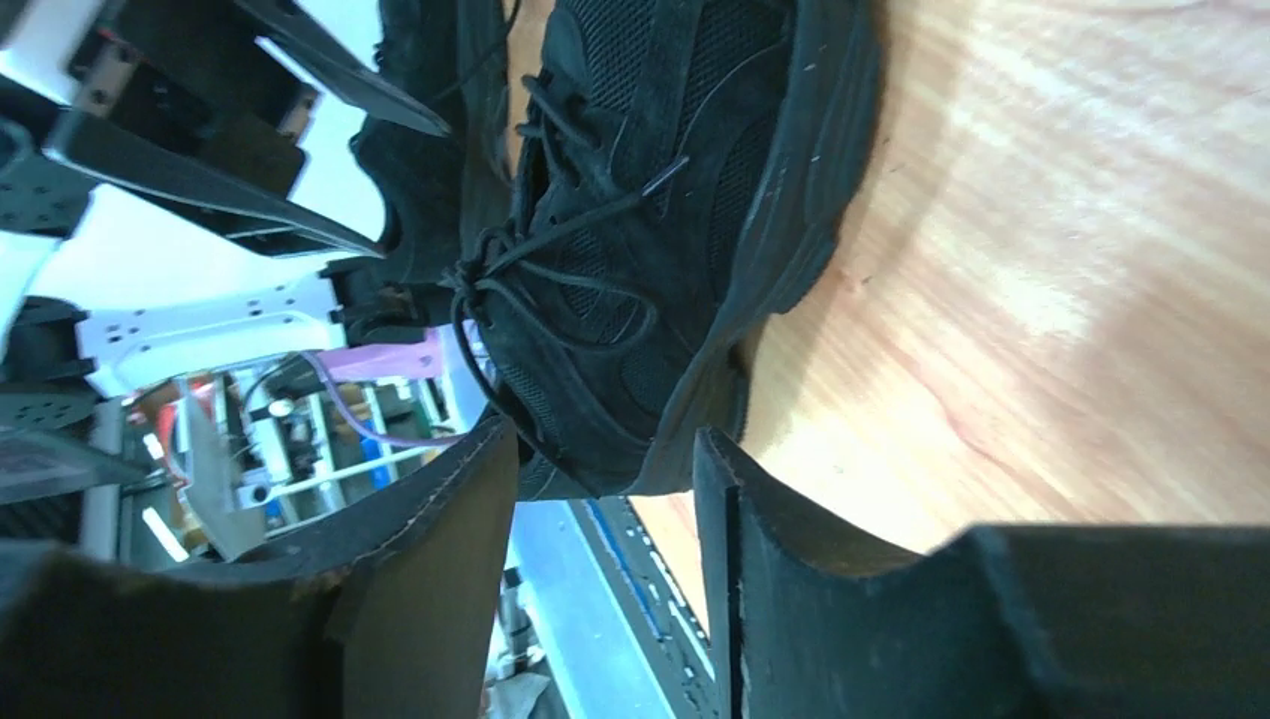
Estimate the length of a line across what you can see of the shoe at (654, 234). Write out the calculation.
Physical size ≈ 10.5 cm
Edges: (516, 180), (804, 293)
Size in pixels = √((804 - 516)² + (293 - 180)²) = 309 px
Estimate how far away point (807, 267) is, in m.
0.210
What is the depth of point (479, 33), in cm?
43.0
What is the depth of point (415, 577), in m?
0.078
